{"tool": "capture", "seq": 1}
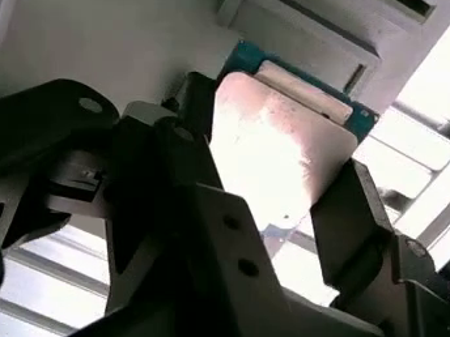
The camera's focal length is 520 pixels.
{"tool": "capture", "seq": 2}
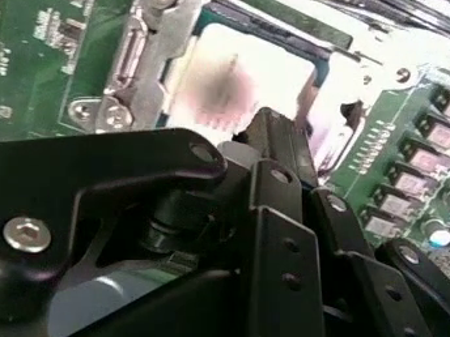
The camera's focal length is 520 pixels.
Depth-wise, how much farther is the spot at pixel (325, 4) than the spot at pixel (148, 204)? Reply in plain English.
The distance from the camera to the spot at pixel (325, 4) exceeds that to the spot at pixel (148, 204) by 5.0 centimetres.
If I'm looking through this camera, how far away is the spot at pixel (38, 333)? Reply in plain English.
The image puts the spot at pixel (38, 333) at a depth of 7.4 centimetres.
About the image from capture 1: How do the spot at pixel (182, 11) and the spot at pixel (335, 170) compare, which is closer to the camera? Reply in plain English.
Looking at the spot at pixel (182, 11) and the spot at pixel (335, 170), the camera sits closer to the spot at pixel (335, 170).
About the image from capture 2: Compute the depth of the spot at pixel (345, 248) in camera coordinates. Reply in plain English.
The distance between the lens and the spot at pixel (345, 248) is 10.8 centimetres.
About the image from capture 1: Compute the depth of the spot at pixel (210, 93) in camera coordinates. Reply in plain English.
The depth of the spot at pixel (210, 93) is 14.9 centimetres.
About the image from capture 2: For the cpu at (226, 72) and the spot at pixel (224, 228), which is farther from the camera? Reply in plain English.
Ranking the cpu at (226, 72) and the spot at pixel (224, 228) by depth, the farther comes out as the cpu at (226, 72).
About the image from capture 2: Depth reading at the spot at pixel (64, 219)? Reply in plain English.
The camera depth at the spot at pixel (64, 219) is 8.0 centimetres.
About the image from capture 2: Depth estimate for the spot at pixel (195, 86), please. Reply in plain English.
Seen from the camera, the spot at pixel (195, 86) lies at a depth of 16.9 centimetres.
